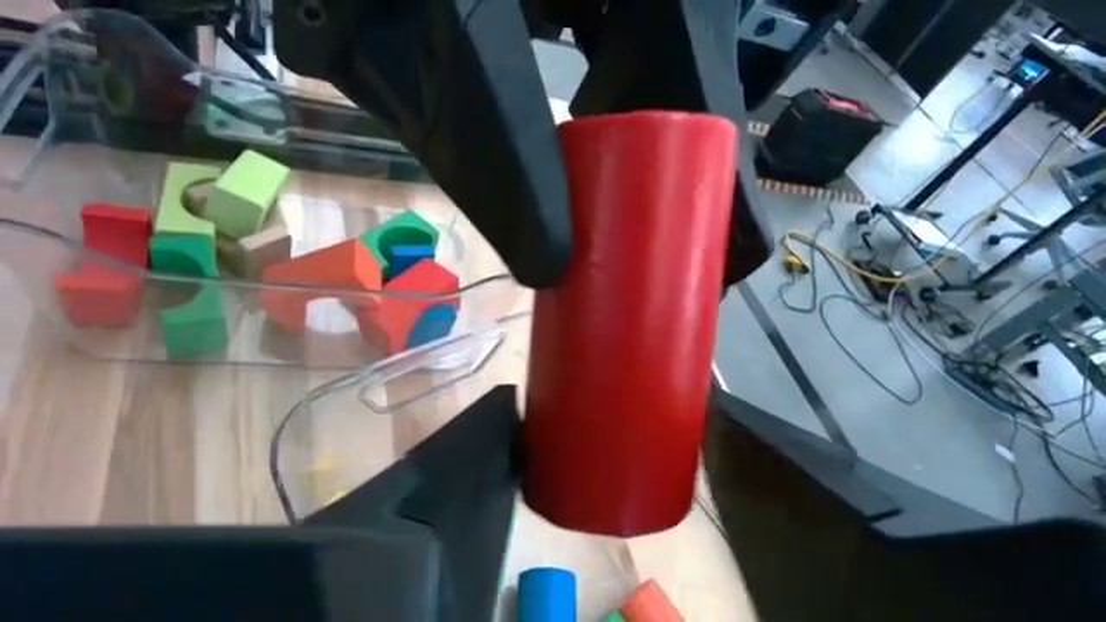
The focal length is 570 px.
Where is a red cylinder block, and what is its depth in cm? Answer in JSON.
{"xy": [628, 317], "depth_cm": 7.6}
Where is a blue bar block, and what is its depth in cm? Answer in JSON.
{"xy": [546, 584], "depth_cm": 27.2}
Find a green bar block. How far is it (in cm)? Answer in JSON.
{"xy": [405, 230], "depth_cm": 38.8}
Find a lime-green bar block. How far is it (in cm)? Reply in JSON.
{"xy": [251, 182], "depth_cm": 35.8}
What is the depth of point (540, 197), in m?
0.074
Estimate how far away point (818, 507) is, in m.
0.068
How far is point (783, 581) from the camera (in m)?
0.076
